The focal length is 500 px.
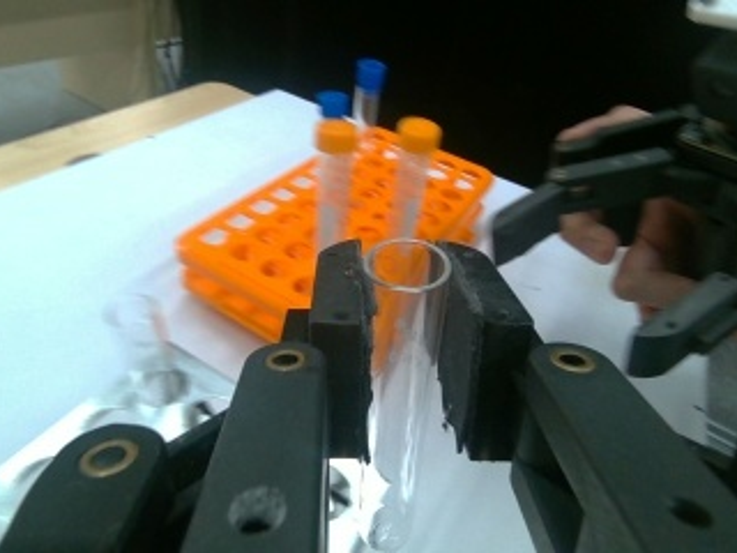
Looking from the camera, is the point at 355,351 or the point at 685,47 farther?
the point at 685,47

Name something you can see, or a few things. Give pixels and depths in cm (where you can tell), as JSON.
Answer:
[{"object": "clear uncapped test tube", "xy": [406, 346]}, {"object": "orange rack", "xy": [252, 247], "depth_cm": 29.1}]

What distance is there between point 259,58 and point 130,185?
43.81 inches

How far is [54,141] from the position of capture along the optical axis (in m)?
0.468

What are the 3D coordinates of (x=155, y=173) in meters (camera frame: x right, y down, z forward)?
(-0.181, -0.087, 0.417)

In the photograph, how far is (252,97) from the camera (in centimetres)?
62.4

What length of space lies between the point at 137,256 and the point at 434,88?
941mm

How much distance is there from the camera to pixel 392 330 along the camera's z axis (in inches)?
3.60

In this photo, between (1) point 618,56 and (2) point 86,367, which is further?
(1) point 618,56

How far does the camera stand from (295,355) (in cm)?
7.6

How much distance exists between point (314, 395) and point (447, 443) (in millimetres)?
220

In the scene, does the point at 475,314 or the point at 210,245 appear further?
the point at 210,245

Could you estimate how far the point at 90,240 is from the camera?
340 millimetres

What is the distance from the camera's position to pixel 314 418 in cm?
6.3

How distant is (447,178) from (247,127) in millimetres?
232

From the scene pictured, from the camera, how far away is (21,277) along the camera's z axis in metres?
0.302

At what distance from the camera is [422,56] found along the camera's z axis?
1.114 m

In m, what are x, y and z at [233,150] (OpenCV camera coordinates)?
(-0.128, -0.119, 0.470)
